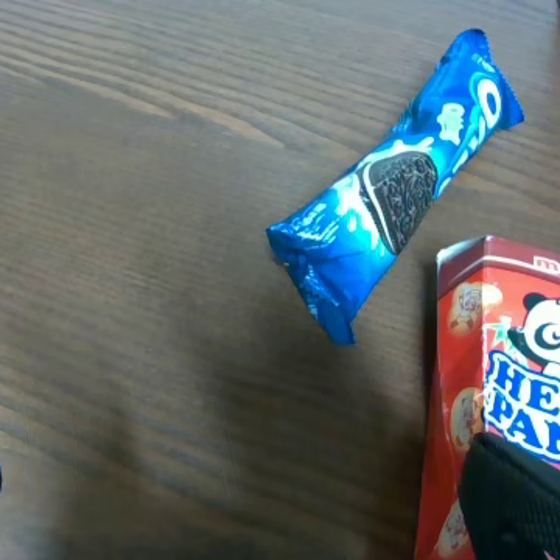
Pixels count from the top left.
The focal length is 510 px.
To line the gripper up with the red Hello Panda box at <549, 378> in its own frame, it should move 0.102m to the right and 0.024m down.
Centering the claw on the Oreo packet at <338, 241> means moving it 0.041m to the right and 0.004m up.
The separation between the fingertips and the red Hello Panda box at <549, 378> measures 0.119m.
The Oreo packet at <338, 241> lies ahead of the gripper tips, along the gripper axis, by 0.101m.
